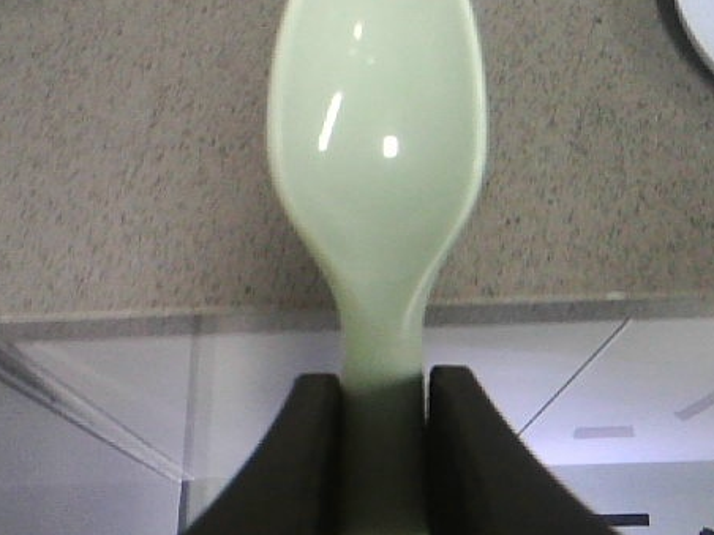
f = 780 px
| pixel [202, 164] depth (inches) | 17 |
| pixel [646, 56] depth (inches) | 19 |
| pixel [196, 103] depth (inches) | 18 |
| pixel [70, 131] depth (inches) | 18 |
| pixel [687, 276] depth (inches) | 16 |
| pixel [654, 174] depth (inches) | 17 |
